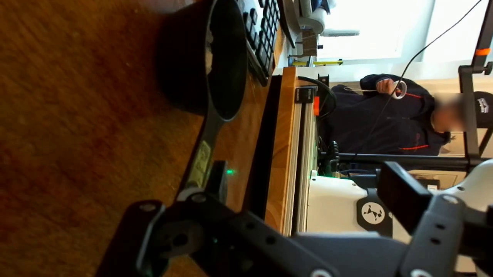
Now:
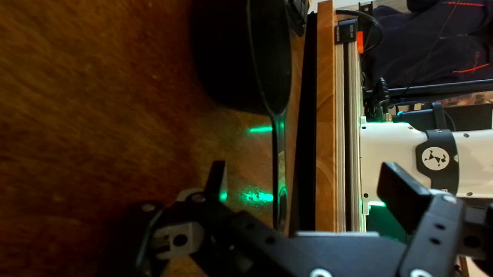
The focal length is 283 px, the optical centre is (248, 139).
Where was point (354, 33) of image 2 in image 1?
[311, 96]
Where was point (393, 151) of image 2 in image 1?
[336, 203]
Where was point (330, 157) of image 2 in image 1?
[280, 201]
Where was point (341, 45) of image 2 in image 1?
[299, 104]
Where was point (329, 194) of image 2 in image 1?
hidden
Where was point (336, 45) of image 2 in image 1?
[295, 103]
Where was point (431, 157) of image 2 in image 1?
[369, 211]
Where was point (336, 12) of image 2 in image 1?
[298, 77]
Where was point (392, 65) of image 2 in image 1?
[347, 136]
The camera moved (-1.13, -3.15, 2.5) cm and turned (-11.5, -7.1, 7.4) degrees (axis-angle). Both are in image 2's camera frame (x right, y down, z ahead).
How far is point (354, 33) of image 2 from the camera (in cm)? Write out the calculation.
In image 1: (311, 96)
Lens distortion: small
With the camera's turn undone = (311, 96) rotated by (11.5, 7.1, -7.4) degrees = (343, 21)
Disparity in y = 21 − 33 = -12 px
Pixels from centre = 21 − 139 = -118 px
Depth = (focal length × move down − pixels from centre × move ahead) ÷ disparity = (283 × (-3.15) − (-118) × 2.5) ÷ (-12) = (-891.45 − (-295)) ÷ (-12) = -596.45 ÷ (-12) = 49.7 cm
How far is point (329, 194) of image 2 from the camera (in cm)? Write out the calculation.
In image 1: hidden, so can't triangulate
Depth ≈ 44.9 cm
